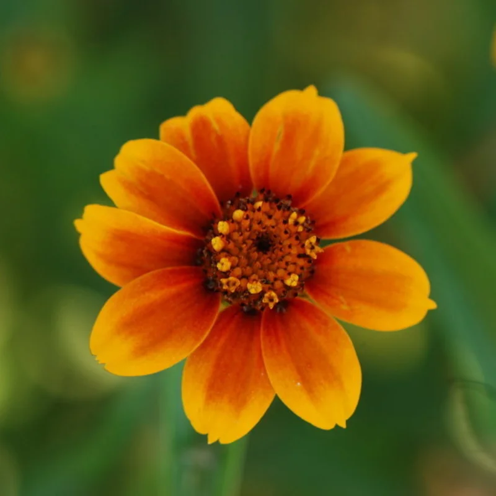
From the viewpoint of this photo, the zinnia flower at [252, 260] is eleven centimetres away.
The surface at [265, 314] sits eleven centimetres from the camera.
The real-world distance between the orange petal at [227, 379] and the surface at [126, 358] is approximately one centimetre.
The Euclidean distance from the surface at [235, 153] to the surface at [265, 314] measures two centimetres.
As far as I can tell, the orange petal at [227, 379] is ten centimetres from the camera.
The depth of the surface at [126, 358] is ten centimetres.
